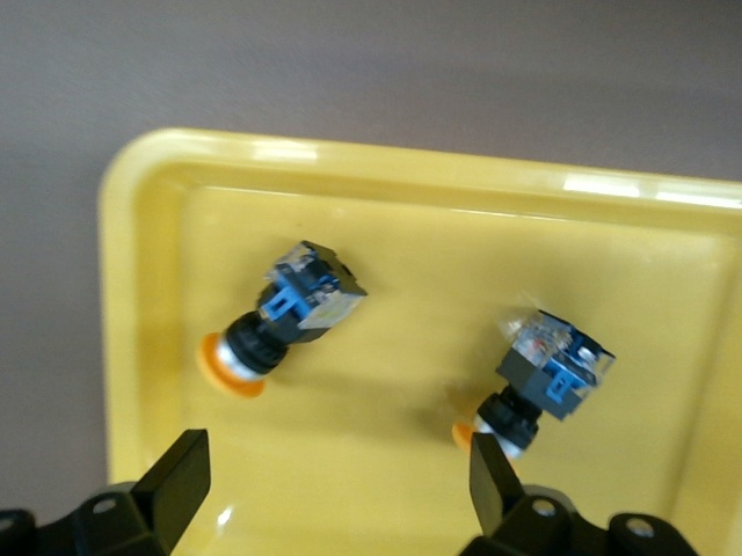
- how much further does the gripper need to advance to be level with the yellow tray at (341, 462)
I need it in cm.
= 8.0
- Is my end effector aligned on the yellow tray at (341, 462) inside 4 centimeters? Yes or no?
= No
